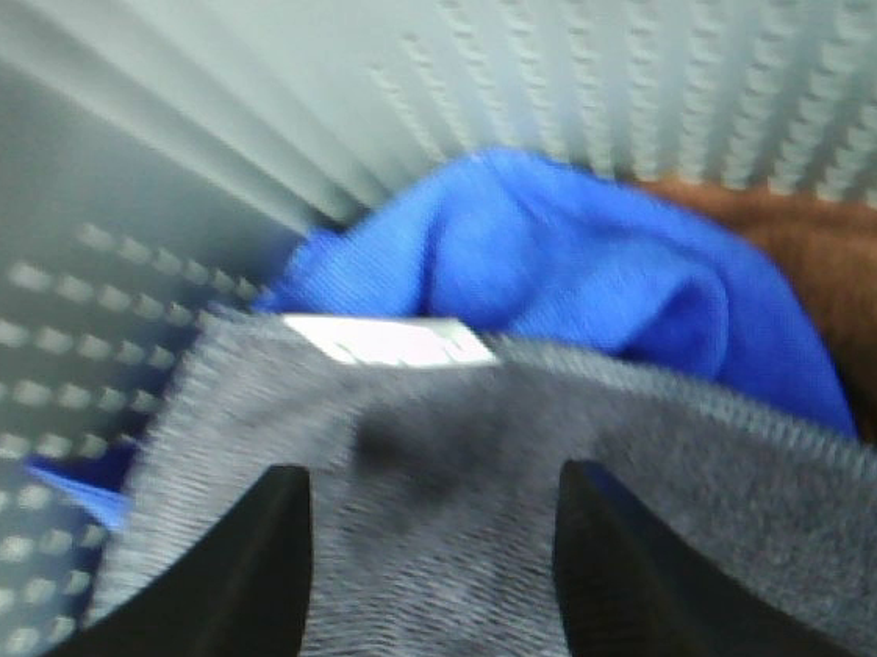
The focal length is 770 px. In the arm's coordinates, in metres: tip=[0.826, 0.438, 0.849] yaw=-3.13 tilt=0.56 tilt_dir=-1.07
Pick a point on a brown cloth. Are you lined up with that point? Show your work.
Brown cloth: at (838, 272)
Spot straight below the gripper: (468, 500)
Gap right in the image ≈ 0.075 m
Gap up in the image ≈ 0.048 m
Image right, in the arm's axes = (cos(yaw), sin(yaw)) = (cos(-3.13), sin(-3.13)) = (-1.000, -0.012)
Image up, in the arm's axes = (-sin(yaw), cos(yaw)) = (0.012, -1.000)
Move = gap right × image right + gap up × image up = 0.075 × (-1.000, -0.012) + 0.048 × (0.012, -1.000) = (-0.074, -0.049) m
New position = tip + move = (0.826, 0.438) + (-0.074, -0.049) = (0.752, 0.389) m
Distance to move = √((-0.074)² + (-0.049)²) = 0.089 m
Lined up (within 0.02 m)? 0.089 ≥ 0.02, so no
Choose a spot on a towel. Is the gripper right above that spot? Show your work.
Towel: at (449, 523)
Spot straight below the gripper: (468, 500)
Gap right in the image ≈ -0.003 m
Gap up in the image ≈ -0.004 m
Image right, in the arm's axes = (cos(yaw), sin(yaw)) = (cos(-3.13), sin(-3.13)) = (-1.000, -0.012)
Image up, in the arm's axes = (-sin(yaw), cos(yaw)) = (0.012, -1.000)
Move = gap right × image right + gap up × image up = -0.003 × (-1.000, -0.012) + (-0.004) × (0.012, -1.000) = (0.003, 0.004) m
New position = tip + move = (0.826, 0.438) + (0.003, 0.004) = (0.829, 0.442) m
Distance to move = √(0.003² + 0.004²) = 0.005 m
Lined up (within 0.02 m)? 0.005 < 0.02, so yes
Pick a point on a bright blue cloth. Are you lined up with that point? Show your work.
Bright blue cloth: at (588, 272)
Spot straight below the gripper: (468, 500)
Gap right in the image ≈ 0.023 m
Gap up in the image ≈ 0.046 m
Image right, in the arm's axes = (cos(yaw), sin(yaw)) = (cos(-3.13), sin(-3.13)) = (-1.000, -0.012)
Image up, in the arm's axes = (-sin(yaw), cos(yaw)) = (0.012, -1.000)
Move = gap right × image right + gap up × image up = 0.023 × (-1.000, -0.012) + 0.046 × (0.012, -1.000) = (-0.022, -0.046) m
New position = tip + move = (0.826, 0.438) + (-0.022, -0.046) = (0.804, 0.392) m
Distance to move = √((-0.022)² + (-0.046)²) = 0.051 m
Lined up (within 0.02 m)? 0.051 ≥ 0.02, so no
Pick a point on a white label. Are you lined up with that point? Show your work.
White label: at (388, 341)
Spot straight below the gripper: (468, 500)
Gap right in the image ≈ -0.015 m
Gap up in the image ≈ 0.030 m
Image right, in the arm's axes = (cos(yaw), sin(yaw)) = (cos(-3.13), sin(-3.13)) = (-1.000, -0.012)
Image up, in the arm's axes = (-sin(yaw), cos(yaw)) = (0.012, -1.000)
Move = gap right × image right + gap up × image up = -0.015 × (-1.000, -0.012) + 0.030 × (0.012, -1.000) = (0.015, -0.030) m
New position = tip + move = (0.826, 0.438) + (0.015, -0.030) = (0.841, 0.408) m
Distance to move = √(0.015² + (-0.030)²) = 0.034 m
Lined up (within 0.02 m)? 0.034 ≥ 0.02, so no
